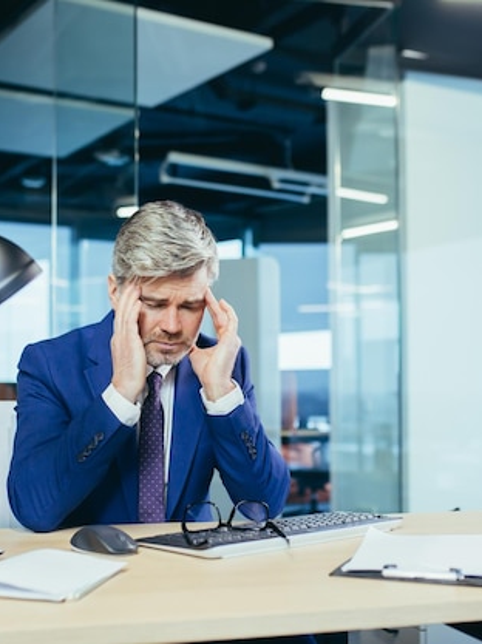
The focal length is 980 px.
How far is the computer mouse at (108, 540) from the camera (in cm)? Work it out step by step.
Edges: (70, 539), (137, 542)
Physical size ≈ 11.7 cm
Size in pixels = √((137 - 70)² + (542 - 539)²) = 67 px
Distance = focal length · physical size / size in pixels = 980 · 11.7 / 67 = 171.1 cm
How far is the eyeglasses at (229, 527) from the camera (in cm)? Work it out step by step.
Edges: (182, 535), (284, 532)
Physical size ≈ 19.6 cm
Size in pixels = √((284 - 182)² + (535 - 532)²) = 102 px
Distance = focal length · physical size / size in pixels = 980 · 19.6 / 102 = 188.3 cm
